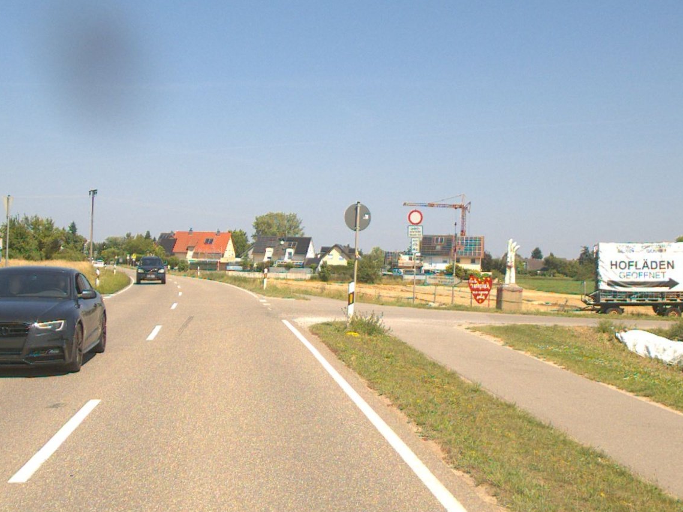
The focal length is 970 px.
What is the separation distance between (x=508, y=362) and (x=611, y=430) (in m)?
7.20

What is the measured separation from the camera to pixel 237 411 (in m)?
9.74

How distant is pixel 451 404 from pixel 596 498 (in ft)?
14.0

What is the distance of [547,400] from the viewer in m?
13.1

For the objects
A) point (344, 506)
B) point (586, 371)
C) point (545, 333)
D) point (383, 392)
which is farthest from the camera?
point (545, 333)

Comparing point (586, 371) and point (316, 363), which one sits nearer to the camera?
point (316, 363)

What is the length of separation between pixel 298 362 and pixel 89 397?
4658 millimetres

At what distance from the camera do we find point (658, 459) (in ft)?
30.3

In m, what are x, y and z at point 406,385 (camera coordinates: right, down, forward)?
(0.81, 1.54, 12.19)

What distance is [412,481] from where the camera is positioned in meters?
6.92

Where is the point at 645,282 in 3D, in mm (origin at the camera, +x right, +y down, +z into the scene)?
(12233, 1014, 40041)

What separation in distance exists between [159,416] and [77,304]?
16.0 feet

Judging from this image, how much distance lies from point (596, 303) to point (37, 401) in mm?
33677

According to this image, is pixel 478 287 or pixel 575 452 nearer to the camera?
pixel 575 452

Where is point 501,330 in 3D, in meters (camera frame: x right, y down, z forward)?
(4.20, 1.86, 25.88)

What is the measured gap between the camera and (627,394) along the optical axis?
14.5 metres

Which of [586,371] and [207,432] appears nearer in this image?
[207,432]

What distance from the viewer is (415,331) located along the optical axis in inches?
949

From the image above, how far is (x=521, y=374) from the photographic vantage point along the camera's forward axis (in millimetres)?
16182

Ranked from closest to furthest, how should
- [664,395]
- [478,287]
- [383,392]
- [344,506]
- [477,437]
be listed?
[344,506], [477,437], [383,392], [664,395], [478,287]

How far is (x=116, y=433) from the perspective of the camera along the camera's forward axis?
27.7 feet

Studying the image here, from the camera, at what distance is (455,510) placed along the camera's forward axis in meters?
6.08

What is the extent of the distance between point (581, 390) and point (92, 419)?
7.98 meters
